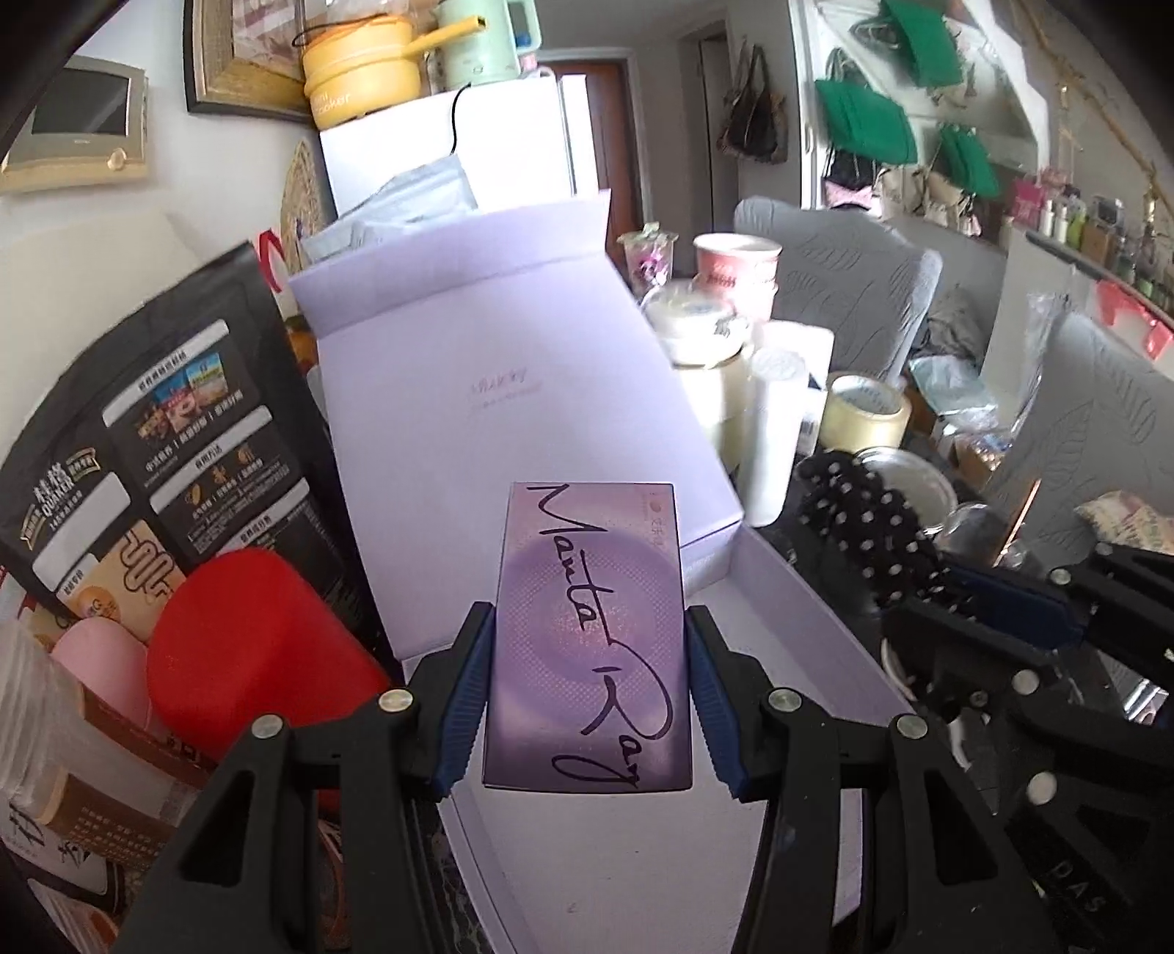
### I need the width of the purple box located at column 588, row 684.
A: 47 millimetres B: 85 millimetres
A

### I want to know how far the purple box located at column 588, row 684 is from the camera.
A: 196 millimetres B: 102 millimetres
B

